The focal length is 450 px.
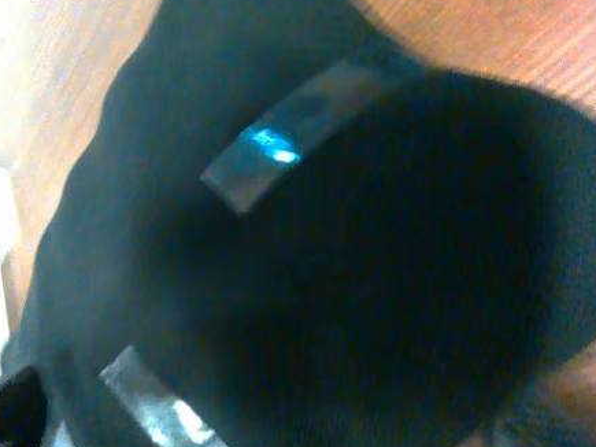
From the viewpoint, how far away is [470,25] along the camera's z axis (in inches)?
4.57

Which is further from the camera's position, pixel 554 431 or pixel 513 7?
pixel 513 7

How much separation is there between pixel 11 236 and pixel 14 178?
0.04m

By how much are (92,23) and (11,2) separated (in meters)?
0.18

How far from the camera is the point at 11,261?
0.28 metres

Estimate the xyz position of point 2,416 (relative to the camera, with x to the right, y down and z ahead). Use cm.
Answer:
(-4.7, 3.1, 6.5)

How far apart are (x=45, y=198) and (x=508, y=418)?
0.27 metres

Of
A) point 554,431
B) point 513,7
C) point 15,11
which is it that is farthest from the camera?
point 15,11

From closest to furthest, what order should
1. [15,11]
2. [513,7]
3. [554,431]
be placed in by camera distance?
[554,431] → [513,7] → [15,11]

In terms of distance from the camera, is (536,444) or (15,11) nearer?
(536,444)

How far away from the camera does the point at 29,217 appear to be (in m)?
0.27

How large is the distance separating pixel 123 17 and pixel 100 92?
0.04 meters

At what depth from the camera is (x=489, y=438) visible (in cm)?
8.4

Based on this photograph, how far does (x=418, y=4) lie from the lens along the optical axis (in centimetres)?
12.5

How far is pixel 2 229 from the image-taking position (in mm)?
296

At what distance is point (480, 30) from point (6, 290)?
30.5 centimetres

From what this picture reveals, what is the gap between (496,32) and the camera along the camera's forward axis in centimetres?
11.2

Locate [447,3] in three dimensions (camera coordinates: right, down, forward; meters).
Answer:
(0.038, -0.057, 0.120)

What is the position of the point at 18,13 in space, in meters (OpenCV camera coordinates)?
(-0.229, -0.173, 0.337)

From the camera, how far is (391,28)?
13.0 cm

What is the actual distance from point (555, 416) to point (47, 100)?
311 millimetres

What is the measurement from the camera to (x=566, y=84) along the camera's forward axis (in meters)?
0.10
